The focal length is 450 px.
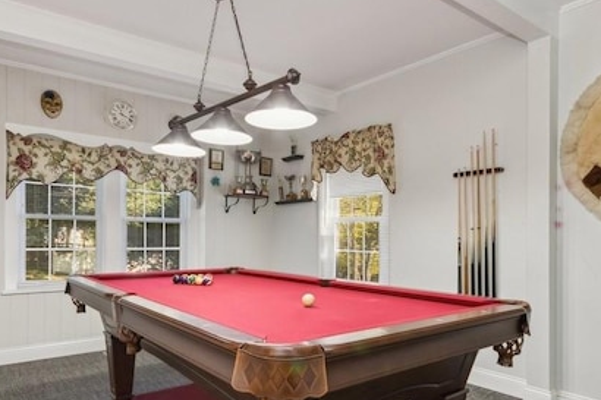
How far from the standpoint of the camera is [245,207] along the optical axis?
5199 millimetres

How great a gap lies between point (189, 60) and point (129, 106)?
1.06 m

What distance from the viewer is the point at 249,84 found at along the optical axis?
252 centimetres

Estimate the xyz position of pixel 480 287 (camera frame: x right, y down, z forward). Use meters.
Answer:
(1.34, 0.66, 3.37)

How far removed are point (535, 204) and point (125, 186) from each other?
3595 millimetres

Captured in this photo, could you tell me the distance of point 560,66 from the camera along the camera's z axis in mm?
3078

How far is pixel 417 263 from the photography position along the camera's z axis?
3837mm

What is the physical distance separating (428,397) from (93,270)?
11.6 ft

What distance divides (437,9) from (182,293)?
2443 mm

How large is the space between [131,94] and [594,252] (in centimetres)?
407

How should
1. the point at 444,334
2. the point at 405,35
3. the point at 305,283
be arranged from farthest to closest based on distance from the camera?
the point at 405,35 → the point at 305,283 → the point at 444,334

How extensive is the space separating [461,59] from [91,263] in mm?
3730

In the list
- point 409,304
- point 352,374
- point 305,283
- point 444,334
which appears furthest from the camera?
point 305,283

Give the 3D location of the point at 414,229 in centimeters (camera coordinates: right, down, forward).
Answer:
(97, 26, 389)

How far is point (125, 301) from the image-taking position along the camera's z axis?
6.44 feet

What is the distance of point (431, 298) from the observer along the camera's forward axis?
6.74 ft

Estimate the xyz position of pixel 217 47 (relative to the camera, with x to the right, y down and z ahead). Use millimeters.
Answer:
(-665, -1203, 3689)

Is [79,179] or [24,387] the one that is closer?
[24,387]

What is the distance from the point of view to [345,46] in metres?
3.69

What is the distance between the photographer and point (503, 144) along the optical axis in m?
3.36

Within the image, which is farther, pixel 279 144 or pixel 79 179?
pixel 279 144

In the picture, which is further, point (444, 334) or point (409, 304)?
point (409, 304)

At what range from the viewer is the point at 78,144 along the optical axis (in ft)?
13.5
